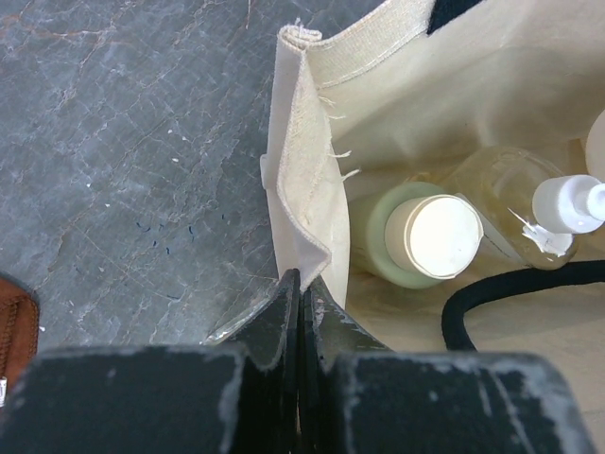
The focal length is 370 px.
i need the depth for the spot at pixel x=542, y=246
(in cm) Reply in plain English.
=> The spot at pixel x=542, y=246 has a depth from the camera of 21.3 cm.
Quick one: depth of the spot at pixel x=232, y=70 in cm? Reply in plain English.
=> Measured from the camera, the spot at pixel x=232, y=70 is 34.3 cm away.
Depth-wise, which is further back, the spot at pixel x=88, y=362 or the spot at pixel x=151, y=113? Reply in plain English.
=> Between the spot at pixel x=88, y=362 and the spot at pixel x=151, y=113, the more distant from the lens is the spot at pixel x=151, y=113.
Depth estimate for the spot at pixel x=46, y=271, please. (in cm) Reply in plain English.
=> The camera is separated from the spot at pixel x=46, y=271 by 32.5 cm.
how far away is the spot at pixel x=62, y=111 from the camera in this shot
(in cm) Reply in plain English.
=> Relative to the camera, the spot at pixel x=62, y=111 sits at a depth of 32.6 cm.
